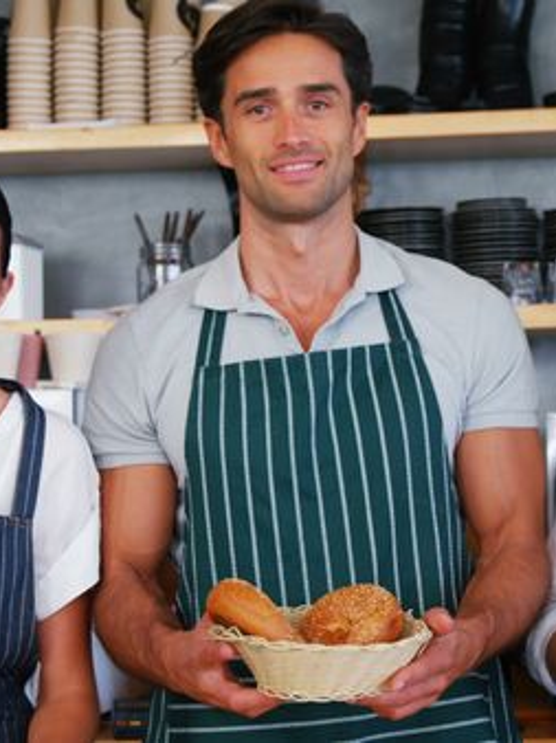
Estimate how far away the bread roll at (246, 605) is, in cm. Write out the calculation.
Edge pixels: (205, 603), (299, 635)
Physical span ~ 10.0 cm
Span in the image = sqrt((299 - 205)**2 + (635 - 603)**2) = 99 px
Focal length ~ 1820 px
Distance from the camera = focal length * physical span / span in the image = 1820 * 10.0 / 99 = 183.8 cm
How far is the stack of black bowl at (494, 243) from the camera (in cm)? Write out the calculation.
Edge pixels: (449, 243), (540, 243)
Physical span ~ 19.0 cm
Span in the image = 540 - 449 = 91 px
Distance from the camera = focal length * physical span / span in the image = 1820 * 19.0 / 91 = 380.0 cm
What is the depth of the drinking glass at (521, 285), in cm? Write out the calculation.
Edge pixels: (521, 261), (521, 304)
Physical span ~ 9.0 cm
Span in the image = 304 - 261 = 43 px
Distance from the camera = focal length * physical span / span in the image = 1820 * 9.0 / 43 = 380.9 cm
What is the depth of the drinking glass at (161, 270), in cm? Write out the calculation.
Edge pixels: (144, 244), (144, 299)
Physical span ~ 11.9 cm
Span in the image = 299 - 244 = 55 px
Distance from the camera = focal length * physical span / span in the image = 1820 * 11.9 / 55 = 393.8 cm
